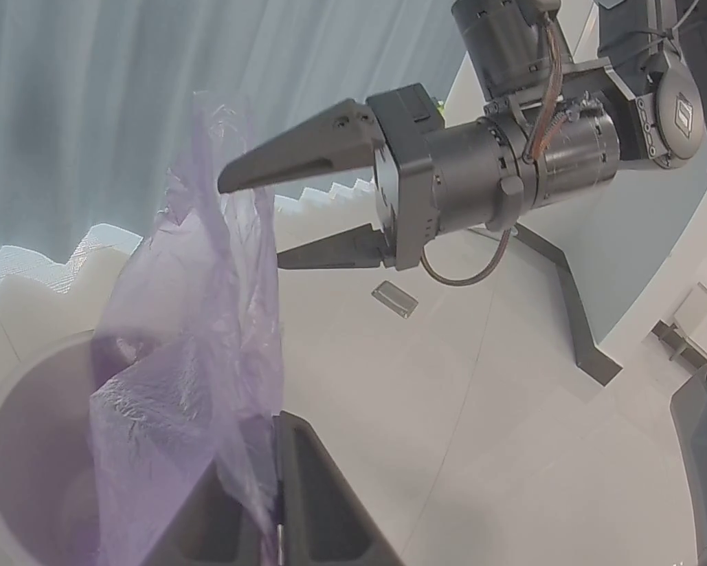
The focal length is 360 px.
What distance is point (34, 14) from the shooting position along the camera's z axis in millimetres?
282

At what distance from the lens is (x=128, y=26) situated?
0.44 metres

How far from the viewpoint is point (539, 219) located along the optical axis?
2183mm

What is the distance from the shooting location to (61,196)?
464 mm

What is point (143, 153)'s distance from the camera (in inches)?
23.88

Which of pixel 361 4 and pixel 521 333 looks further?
pixel 521 333

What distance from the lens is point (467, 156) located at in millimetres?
167

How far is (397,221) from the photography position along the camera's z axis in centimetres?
17.2

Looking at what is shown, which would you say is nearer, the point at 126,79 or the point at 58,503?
the point at 58,503

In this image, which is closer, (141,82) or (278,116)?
(141,82)

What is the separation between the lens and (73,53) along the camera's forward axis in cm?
33.2

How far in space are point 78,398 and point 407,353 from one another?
71.1 cm

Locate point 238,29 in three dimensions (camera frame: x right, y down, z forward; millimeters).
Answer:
(-219, -529, 605)

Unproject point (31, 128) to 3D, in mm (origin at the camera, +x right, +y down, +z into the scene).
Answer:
(-504, -239, 382)

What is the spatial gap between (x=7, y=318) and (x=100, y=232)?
312 mm

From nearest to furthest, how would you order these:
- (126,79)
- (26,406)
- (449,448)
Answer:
(26,406) < (126,79) < (449,448)

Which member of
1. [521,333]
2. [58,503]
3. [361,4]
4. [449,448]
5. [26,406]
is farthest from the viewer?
[521,333]

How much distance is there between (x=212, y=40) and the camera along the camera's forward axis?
1.949ft

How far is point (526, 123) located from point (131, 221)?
0.80 m

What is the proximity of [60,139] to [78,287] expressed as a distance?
305 mm

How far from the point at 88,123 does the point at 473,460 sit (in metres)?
0.97

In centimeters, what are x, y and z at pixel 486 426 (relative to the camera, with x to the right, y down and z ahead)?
(30.7, 32.0, 79.0)

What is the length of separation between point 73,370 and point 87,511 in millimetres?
204
